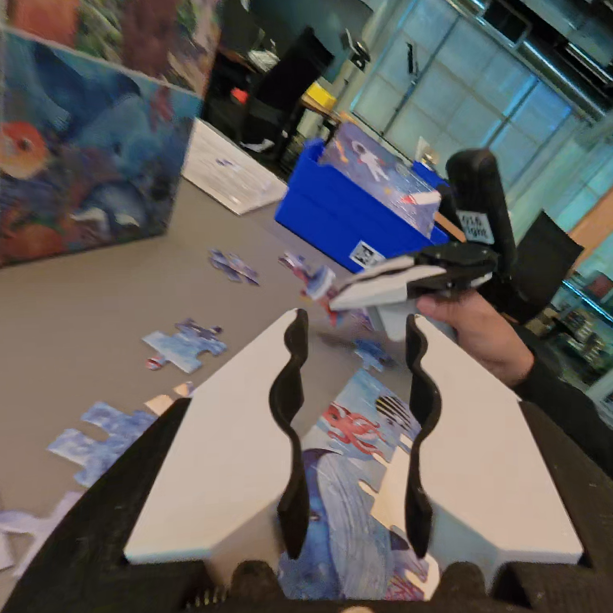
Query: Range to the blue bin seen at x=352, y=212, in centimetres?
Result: 55.3 centimetres
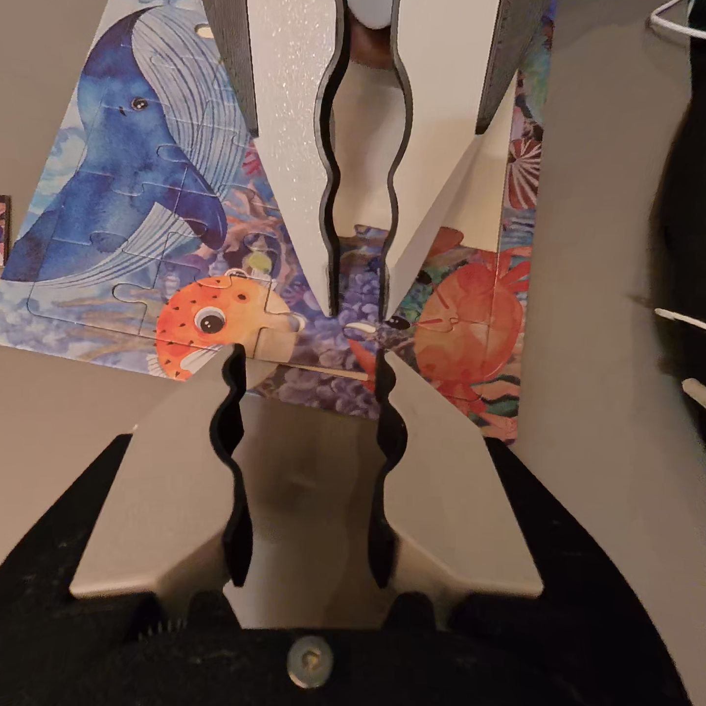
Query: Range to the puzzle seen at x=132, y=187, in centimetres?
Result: 17.2 centimetres
